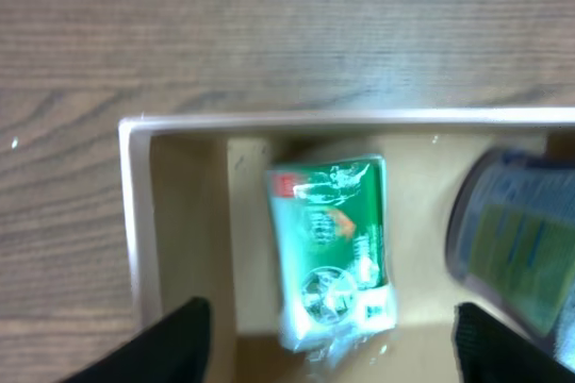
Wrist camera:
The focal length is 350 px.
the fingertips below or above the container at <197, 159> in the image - Below
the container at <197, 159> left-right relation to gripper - Left
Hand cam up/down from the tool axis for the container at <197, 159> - Up
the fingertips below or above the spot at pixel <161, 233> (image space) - Below
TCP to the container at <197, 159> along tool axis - 2.4 inches
